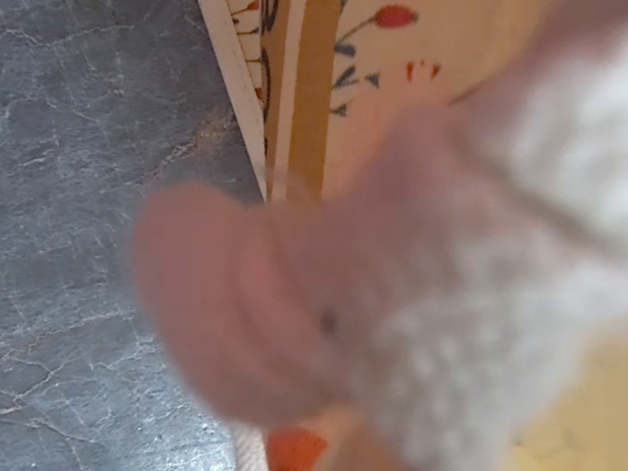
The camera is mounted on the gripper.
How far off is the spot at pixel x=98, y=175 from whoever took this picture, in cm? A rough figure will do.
28
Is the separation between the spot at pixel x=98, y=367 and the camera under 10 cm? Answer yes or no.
no
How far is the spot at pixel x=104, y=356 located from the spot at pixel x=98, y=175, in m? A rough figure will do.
0.08
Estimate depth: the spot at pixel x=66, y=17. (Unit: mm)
269
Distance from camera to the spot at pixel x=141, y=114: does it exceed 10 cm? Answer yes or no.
yes
